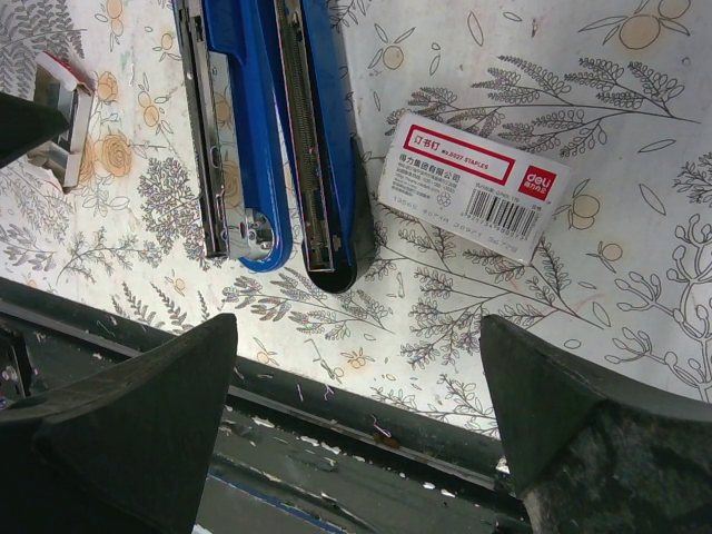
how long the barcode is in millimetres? about 24 millimetres
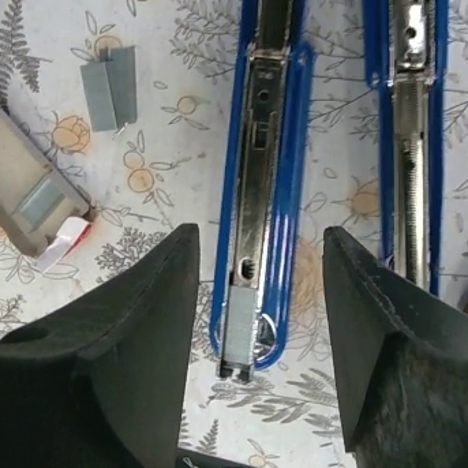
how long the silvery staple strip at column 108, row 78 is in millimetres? about 37 millimetres
